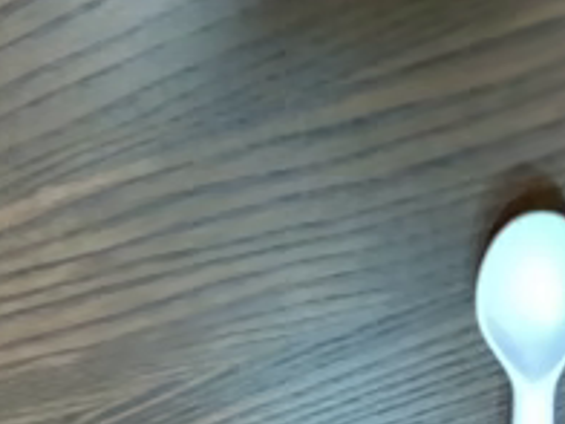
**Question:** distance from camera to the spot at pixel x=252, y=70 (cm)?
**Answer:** 25.5

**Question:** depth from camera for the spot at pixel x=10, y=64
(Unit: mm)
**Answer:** 259

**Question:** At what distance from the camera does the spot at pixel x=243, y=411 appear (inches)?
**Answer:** 11.8

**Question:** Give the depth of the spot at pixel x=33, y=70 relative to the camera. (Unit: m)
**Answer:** 0.259

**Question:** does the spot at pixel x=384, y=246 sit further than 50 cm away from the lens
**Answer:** no

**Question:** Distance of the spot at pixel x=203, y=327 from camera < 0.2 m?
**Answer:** no

